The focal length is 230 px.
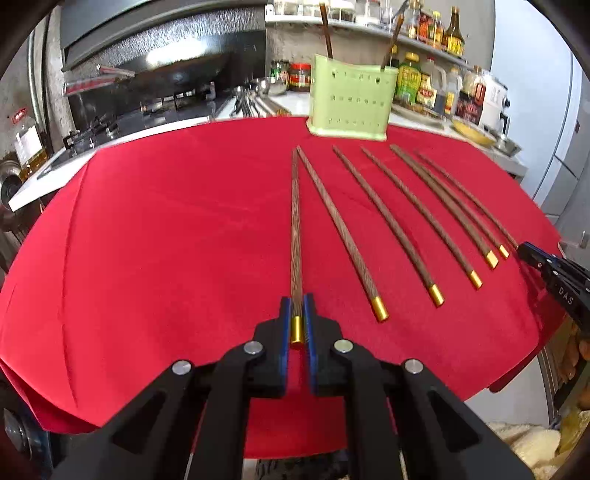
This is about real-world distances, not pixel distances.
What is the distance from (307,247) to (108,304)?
0.169 m

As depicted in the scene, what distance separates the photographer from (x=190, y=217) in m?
0.197

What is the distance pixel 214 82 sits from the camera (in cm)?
51.6

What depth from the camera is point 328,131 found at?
34.1 cm

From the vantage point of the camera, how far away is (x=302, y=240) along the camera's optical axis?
18.1 centimetres

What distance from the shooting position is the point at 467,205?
0.234m

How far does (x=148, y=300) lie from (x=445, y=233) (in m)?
0.263

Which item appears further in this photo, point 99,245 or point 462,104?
point 462,104

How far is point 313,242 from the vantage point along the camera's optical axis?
0.587ft

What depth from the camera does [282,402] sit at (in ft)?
0.335

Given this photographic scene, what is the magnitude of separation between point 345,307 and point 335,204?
0.107m

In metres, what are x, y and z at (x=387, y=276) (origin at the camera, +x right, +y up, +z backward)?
(0.070, -0.020, -0.159)

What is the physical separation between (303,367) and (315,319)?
1.72 inches

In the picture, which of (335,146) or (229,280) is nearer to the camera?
(229,280)

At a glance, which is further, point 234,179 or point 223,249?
point 234,179

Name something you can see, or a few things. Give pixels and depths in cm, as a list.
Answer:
- green perforated utensil holder (350, 103): 30.4 cm
- red cloth (166, 240): 17.6 cm
- wok (173, 74): 37.1 cm

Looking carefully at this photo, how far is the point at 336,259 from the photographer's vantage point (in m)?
0.169

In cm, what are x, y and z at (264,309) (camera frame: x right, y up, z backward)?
(-1.9, -3.9, -14.0)
